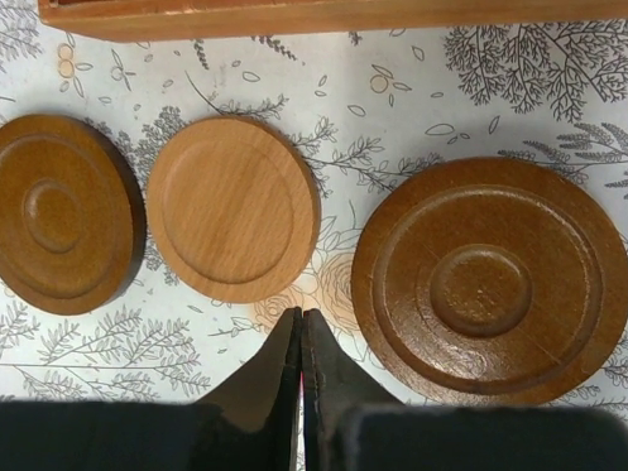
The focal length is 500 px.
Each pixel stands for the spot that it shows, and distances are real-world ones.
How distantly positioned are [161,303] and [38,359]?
0.106 m

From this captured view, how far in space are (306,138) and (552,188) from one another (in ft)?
0.339

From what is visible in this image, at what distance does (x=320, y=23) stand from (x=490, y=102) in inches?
2.91

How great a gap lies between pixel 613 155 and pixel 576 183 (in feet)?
0.052

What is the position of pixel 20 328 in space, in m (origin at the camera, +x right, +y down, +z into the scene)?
(-0.184, 0.059, 0.302)

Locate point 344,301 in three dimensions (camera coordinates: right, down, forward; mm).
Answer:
(14, 31, 234)

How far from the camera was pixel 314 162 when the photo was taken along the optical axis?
22.5 cm

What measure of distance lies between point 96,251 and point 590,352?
0.237 metres

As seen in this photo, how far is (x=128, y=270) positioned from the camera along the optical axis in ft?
0.834

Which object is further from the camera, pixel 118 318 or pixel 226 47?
pixel 118 318

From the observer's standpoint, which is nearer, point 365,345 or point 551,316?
point 551,316

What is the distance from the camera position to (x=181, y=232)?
24.5cm

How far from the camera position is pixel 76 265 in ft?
0.871

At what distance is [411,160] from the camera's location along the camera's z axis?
0.212 m

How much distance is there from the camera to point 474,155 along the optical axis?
204 mm

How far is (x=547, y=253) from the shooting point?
0.194 metres

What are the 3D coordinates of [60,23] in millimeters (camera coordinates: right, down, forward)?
(-100, -84, 195)

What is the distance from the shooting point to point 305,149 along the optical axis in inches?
8.86

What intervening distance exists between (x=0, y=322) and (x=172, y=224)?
15.5cm

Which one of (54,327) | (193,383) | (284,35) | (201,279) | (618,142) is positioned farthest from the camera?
(54,327)

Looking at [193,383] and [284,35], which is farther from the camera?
[193,383]

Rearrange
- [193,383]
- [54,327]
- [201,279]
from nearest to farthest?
[201,279], [193,383], [54,327]

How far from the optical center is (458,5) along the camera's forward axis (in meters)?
0.164
